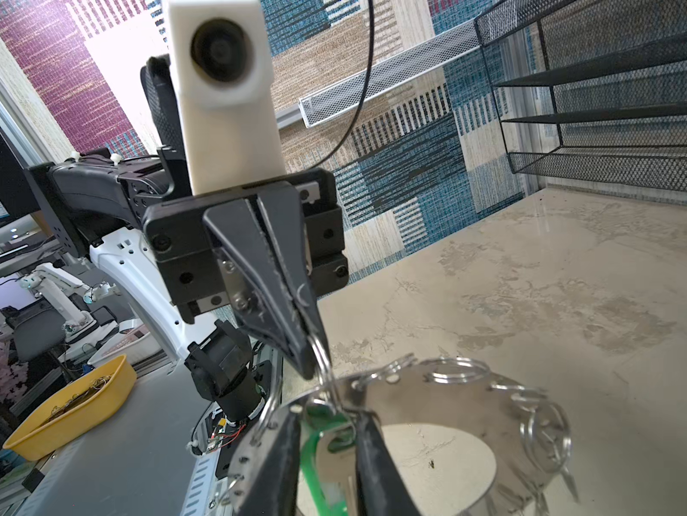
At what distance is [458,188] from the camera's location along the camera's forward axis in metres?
0.762

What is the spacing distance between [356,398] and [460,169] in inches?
29.84

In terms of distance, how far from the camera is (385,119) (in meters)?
0.678

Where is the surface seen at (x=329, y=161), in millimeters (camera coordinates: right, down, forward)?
(-35, -215, 685)

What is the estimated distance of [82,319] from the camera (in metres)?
1.089

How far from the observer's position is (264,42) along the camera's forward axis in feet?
0.336

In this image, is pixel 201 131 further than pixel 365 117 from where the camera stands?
No

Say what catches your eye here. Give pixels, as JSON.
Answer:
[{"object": "green-tagged key", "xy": [335, 431]}, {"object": "keyring", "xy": [456, 405]}]

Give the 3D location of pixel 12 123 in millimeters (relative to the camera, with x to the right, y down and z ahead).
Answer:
(-666, -254, 543)

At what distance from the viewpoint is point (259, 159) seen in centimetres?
15.0

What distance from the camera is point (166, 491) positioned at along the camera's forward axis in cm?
40.4

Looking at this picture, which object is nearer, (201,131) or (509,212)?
(201,131)

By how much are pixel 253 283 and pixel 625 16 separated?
70.3 cm

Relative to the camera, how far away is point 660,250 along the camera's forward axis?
427 mm

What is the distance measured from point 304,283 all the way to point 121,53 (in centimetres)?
73.5

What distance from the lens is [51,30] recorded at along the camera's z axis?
1.709 ft

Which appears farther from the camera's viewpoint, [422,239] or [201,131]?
[422,239]

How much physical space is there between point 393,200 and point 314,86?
0.309m
